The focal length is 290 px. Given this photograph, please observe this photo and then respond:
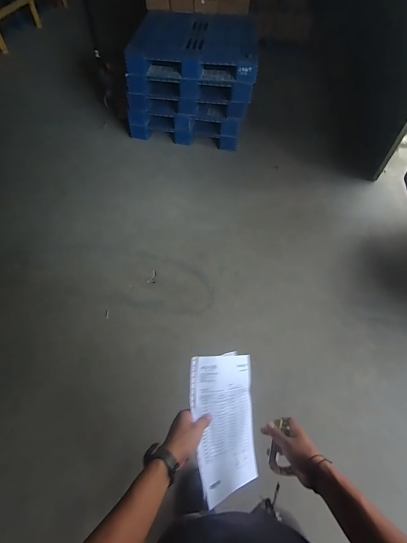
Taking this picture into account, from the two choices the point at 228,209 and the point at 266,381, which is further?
the point at 228,209

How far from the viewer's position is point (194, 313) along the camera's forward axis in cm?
185.6

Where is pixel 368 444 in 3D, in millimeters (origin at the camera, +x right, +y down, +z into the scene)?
(870, 914, 1542)

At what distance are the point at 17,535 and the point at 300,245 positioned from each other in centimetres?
222.4

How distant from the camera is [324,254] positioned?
2033mm

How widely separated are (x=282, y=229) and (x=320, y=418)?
1313 mm

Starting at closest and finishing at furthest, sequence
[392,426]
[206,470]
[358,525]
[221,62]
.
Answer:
[358,525] → [206,470] → [392,426] → [221,62]

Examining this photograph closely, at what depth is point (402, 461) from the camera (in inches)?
57.36

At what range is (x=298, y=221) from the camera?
244.4 centimetres

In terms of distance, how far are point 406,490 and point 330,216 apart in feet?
6.079

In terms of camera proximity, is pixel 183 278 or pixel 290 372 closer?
pixel 290 372

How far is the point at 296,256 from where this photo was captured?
2.038 metres

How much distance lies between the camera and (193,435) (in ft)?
1.982

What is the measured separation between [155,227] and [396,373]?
1946mm

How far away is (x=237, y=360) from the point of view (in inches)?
30.43

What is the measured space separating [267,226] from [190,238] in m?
0.592

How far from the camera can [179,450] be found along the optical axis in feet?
1.854

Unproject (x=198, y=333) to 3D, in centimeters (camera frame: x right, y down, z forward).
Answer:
(-3.3, 38.0, 179.9)

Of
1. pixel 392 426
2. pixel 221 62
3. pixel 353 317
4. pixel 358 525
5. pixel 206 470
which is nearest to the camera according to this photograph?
pixel 358 525

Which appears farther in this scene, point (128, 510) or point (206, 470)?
point (206, 470)

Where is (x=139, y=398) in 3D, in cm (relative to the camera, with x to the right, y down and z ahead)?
(-33.4, 66.4, 152.2)

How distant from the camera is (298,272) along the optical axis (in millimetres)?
2005

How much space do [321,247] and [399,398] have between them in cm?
101.4
